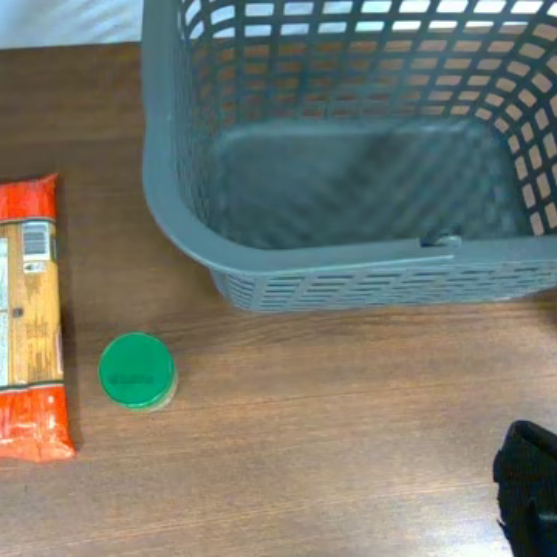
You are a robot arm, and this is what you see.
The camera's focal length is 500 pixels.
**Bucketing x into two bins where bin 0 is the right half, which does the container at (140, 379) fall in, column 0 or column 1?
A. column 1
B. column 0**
A. column 1

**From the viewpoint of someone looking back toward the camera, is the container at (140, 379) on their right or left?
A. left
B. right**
B. right

